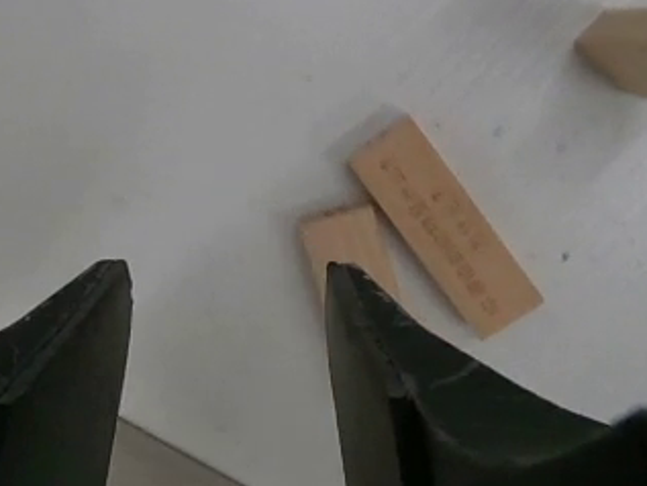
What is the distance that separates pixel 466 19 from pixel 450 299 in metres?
0.09

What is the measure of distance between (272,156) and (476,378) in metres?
0.19

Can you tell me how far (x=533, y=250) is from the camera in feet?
0.91

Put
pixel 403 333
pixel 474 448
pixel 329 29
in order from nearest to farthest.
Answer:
pixel 474 448 < pixel 403 333 < pixel 329 29

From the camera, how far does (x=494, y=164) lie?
269 mm

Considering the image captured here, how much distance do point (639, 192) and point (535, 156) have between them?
3.6cm

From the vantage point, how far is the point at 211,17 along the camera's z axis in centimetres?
25.6

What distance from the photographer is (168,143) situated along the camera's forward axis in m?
0.27

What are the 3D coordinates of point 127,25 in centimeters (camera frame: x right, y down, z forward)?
(-6.5, -7.2, 25.7)

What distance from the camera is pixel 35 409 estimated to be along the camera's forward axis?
0.09 m

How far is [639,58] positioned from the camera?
8.41 inches

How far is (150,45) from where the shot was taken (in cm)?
25.8

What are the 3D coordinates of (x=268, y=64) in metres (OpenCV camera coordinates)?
(-0.018, -0.059, 0.260)

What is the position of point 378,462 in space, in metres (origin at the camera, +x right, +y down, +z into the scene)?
(0.006, 0.024, 0.091)

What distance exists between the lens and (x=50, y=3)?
0.835 ft

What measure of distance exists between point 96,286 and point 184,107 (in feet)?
0.48

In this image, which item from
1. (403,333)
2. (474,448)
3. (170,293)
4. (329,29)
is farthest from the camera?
(170,293)

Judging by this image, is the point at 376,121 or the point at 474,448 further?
the point at 376,121

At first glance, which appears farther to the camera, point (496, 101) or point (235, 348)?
point (235, 348)

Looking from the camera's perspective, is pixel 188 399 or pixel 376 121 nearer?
pixel 376 121

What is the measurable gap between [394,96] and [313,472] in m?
0.14

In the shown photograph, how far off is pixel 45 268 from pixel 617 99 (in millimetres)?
202

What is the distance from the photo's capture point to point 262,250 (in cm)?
27.7
